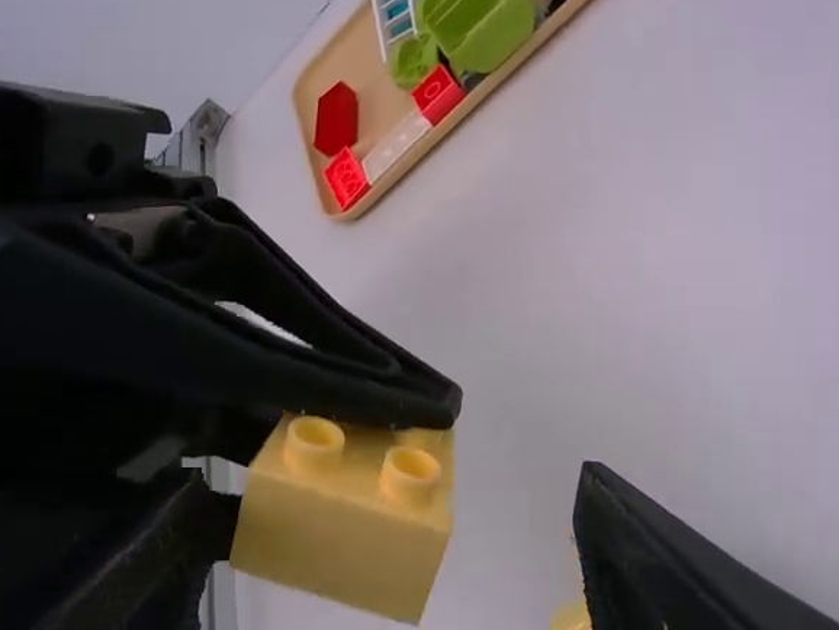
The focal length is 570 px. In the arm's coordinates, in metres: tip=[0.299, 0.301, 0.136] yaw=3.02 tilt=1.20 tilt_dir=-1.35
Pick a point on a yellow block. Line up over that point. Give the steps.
Yellow block: pixel (341, 532)
Spot straight below the gripper: (393, 497)
Error right in the picture ≈ -0.001 m
Error up in the picture ≈ -0.007 m
Picture right, in the arm's axes = (cos(yaw), sin(yaw)) = (cos(3.02), sin(3.02)) = (-0.993, 0.121)
Picture up, in the arm's axes = (-sin(yaw), cos(yaw)) = (-0.121, -0.993)
Move = error right · picture right + error up · picture up = -0.001 · (-0.993, 0.121) + (-0.007) · (-0.121, -0.993) = (0.002, 0.007) m
Goal = tip + move = (0.299, 0.301) + (0.002, 0.007) = (0.301, 0.308) m
Distance to move = √(0.002² + 0.007²) = 0.007 m
Lined up to begin with (within 0.02 m)? 0.007 < 0.02, so yes
